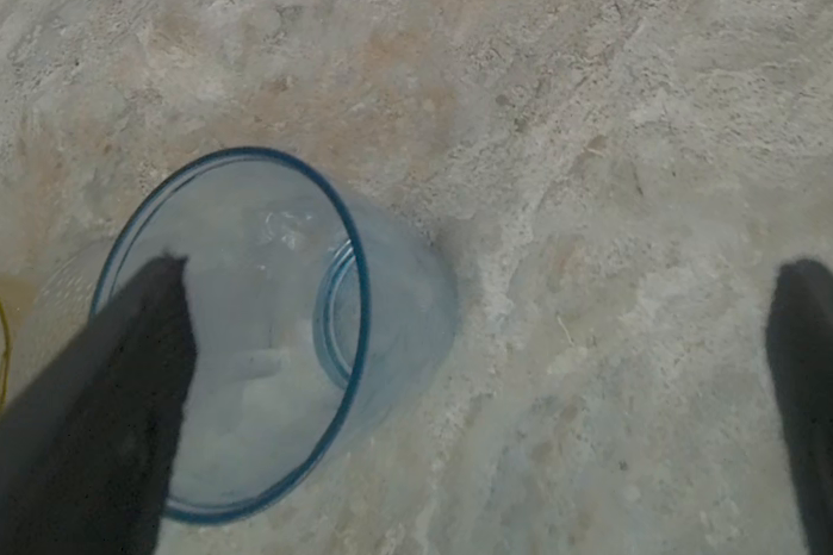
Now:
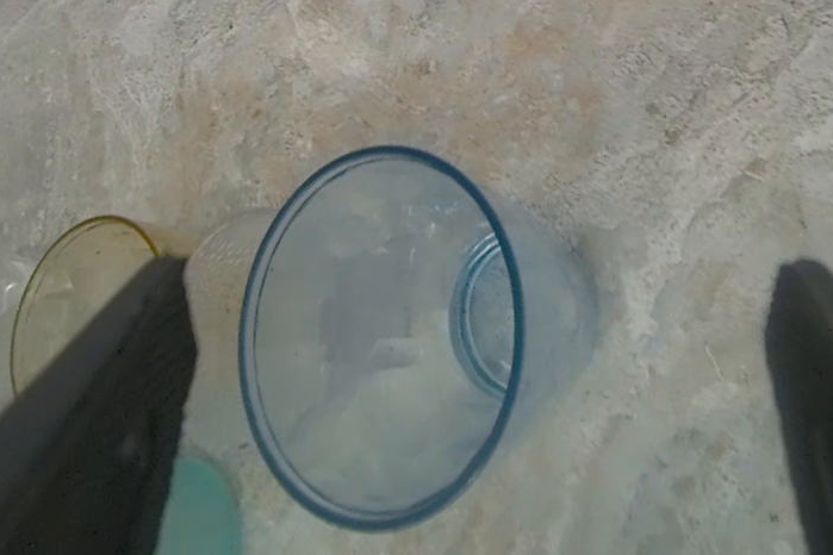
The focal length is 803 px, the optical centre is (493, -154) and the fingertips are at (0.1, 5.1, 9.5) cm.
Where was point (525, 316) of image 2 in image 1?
[376, 289]
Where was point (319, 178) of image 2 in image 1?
[165, 188]
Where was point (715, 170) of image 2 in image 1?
[561, 151]
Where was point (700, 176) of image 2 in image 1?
[547, 158]
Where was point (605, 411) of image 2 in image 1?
[467, 393]
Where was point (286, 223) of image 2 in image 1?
[131, 240]
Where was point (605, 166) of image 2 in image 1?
[460, 159]
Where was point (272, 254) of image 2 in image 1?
[121, 269]
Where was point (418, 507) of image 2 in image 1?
[266, 494]
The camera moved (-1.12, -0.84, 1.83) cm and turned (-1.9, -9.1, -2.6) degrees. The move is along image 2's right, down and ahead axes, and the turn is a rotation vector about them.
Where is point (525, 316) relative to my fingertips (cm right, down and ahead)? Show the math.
In image 1: (376, 289)
Lens distortion: small
Corrected for the turn = (376, 289) rotated by (1.9, 9.1, 2.6) degrees = (486, 247)
Disparity in y = 247 - 316 = -69 px
Pixels from centre = 247 - (-154) = 401 px
Depth = (focal length * move down - pixels from centre * move ahead) / disparity = (803 * (-0.84) - 401 * 1.83) / (-69) = (-674.52 - 733.83) / (-69) = -1408.35 / (-69) = 20.4 cm
Right of the camera ~ 0.8 cm
Down from the camera ~ 11.1 cm
From the fingertips = (right, down, depth) - fingertips = (0.8, 11.1, 20.4) - (0.1, 5.1, 9.5) = (0.7, 6.0, 10.9) cm
If I closed now, would that point be between the fingertips? no
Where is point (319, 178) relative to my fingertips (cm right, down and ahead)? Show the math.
In image 1: (165, 188)
Lens distortion: small
Corrected for the turn = (165, 188) rotated by (1.9, 9.1, 2.6) degrees = (296, 129)
Disparity in y = 129 - 178 = -49 px
Pixels from centre = 129 - (-154) = 283 px
Depth = (focal length * move down - pixels from centre * move ahead) / disparity = (803 * (-0.84) - 283 * 1.83) / (-49) = (-674.52 - 517.89) / (-49) = -1192.41 / (-49) = 24.3 cm
Right of the camera ~ -5.2 cm
Down from the camera ~ 9.4 cm
From the fingertips = (right, down, depth) - fingertips = (-5.2, 9.4, 24.3) - (0.1, 5.1, 9.5) = (-5.3, 4.3, 14.8) cm
If I closed now, would that point be between the fingertips? no
